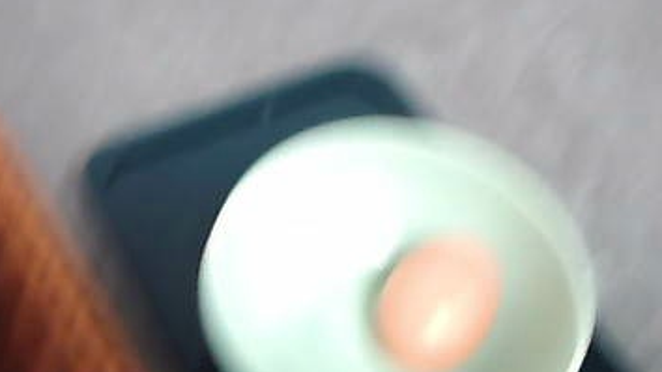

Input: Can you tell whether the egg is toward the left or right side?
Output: Right
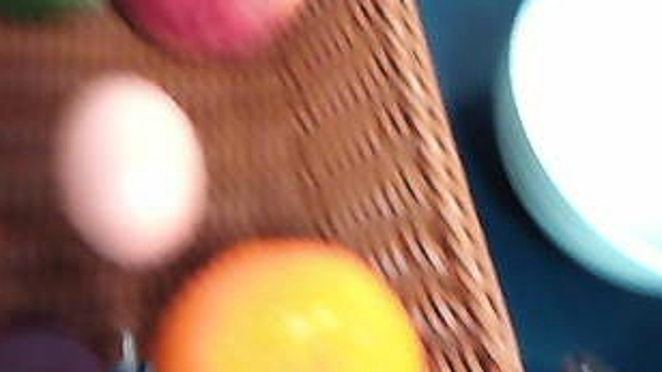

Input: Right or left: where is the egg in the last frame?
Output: Left
